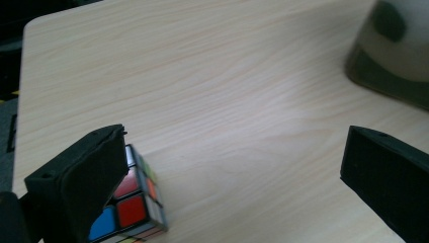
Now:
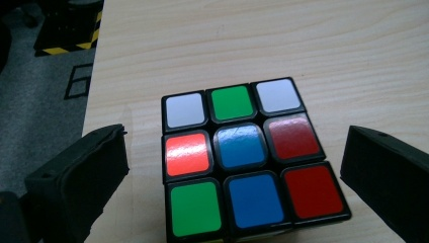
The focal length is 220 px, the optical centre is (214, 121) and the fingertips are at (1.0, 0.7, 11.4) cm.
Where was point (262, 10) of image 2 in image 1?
[149, 70]
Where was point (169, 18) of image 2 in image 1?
[78, 88]
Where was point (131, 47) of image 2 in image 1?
[48, 118]
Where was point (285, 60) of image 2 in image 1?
[164, 110]
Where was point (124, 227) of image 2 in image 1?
out of view
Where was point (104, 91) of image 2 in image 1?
[27, 161]
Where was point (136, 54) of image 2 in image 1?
[53, 124]
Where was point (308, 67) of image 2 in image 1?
[179, 113]
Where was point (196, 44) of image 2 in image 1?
[100, 107]
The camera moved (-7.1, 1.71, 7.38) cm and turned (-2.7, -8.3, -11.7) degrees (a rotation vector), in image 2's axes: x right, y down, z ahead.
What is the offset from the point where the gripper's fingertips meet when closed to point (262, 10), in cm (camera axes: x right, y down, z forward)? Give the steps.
In image 1: (149, 70)
Lens distortion: small
With the camera's turn undone = (149, 70) rotated by (2.7, 8.3, 11.7) degrees = (194, 52)
Disparity in x = 194 - 262 = -68 px
Pixels from centre = 194 - 214 = -20 px
Depth = (focal length * move right - pixels from centre * move ahead) / disparity = (220 * (-7.1) - (-20) * 7.38) / (-68) = (-1562 - (-147.6)) / (-68) = -1414.4 / (-68) = 20.8 cm
Right of the camera = (x - centre x) * depth / focal length = (262 - 214) * 20.8 / 220 = 4.5 cm
Down from the camera = (y - centre y) * depth / focal length = (10 - 121) * 20.8 / 220 = -10.5 cm
Offset = (right, down, depth) - fingertips = (4.5, -10.5, 20.8) - (1.0, 0.7, 11.4) = (3.5, -11.2, 9.4) cm
If I closed now, would that point be between the fingertips? no
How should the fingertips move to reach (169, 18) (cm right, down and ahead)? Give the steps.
In image 1: (78, 88)
Lens distortion: small
With the camera's turn undone = (78, 88) rotated by (2.7, 8.3, 11.7) degrees = (127, 58)
Disparity in x = 127 - 169 = -42 px
Pixels from centre = 127 - 214 = -87 px
Depth = (focal length * move right - pixels from centre * move ahead) / disparity = (220 * (-7.1) - (-87) * 7.38) / (-42) = (-1562 - (-642.06)) / (-42) = -919.94 / (-42) = 21.9 cm
Right of the camera = (x - centre x) * depth / focal length = (169 - 214) * 21.9 / 220 = -4.5 cm
Down from the camera = (y - centre y) * depth / focal length = (18 - 121) * 21.9 / 220 = -10.3 cm
Offset = (right, down, depth) - fingertips = (-4.5, -10.3, 21.9) - (1.0, 0.7, 11.4) = (-5.5, -11.0, 10.5) cm
If I closed now, would that point be between the fingertips? no
